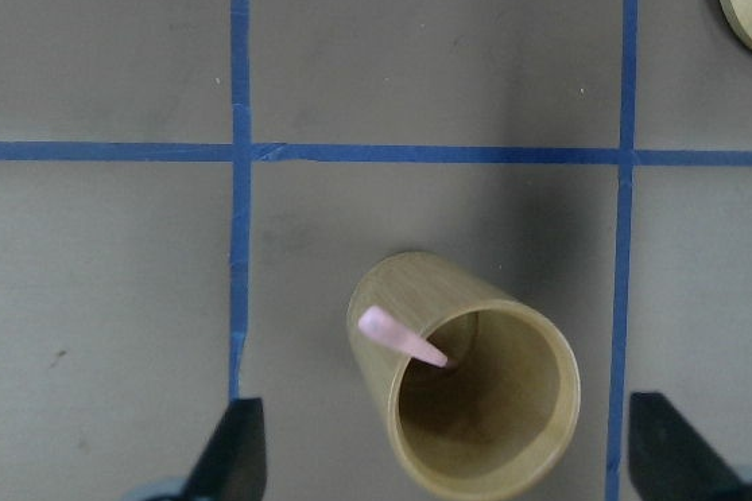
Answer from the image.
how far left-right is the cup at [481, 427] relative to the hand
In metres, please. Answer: 0.028 to the right
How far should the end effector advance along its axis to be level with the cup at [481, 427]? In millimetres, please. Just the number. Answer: 131
